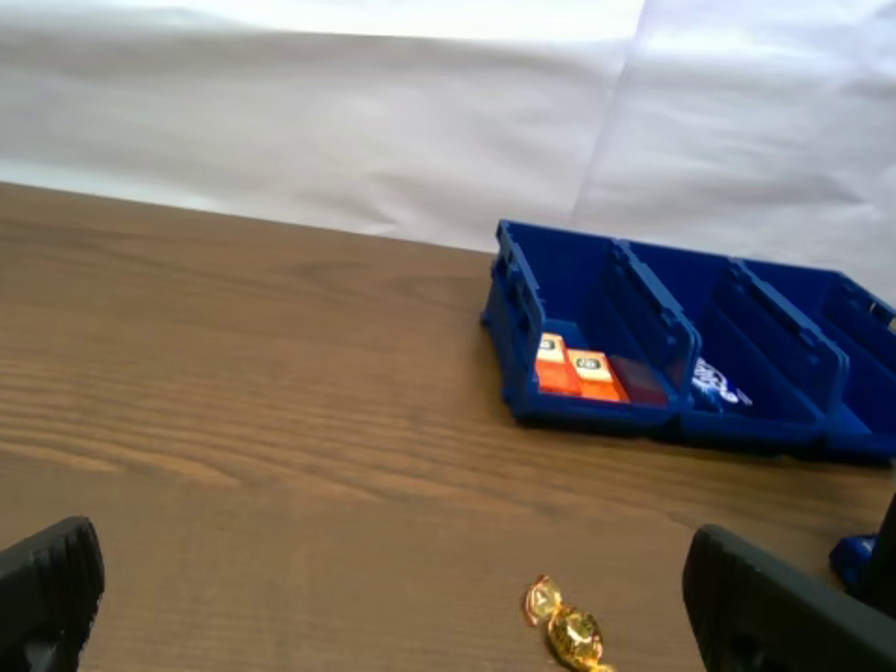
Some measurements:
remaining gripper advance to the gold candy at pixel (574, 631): 0.11 meters
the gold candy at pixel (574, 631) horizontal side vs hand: right
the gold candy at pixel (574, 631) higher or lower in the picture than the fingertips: lower
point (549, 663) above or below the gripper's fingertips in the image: below
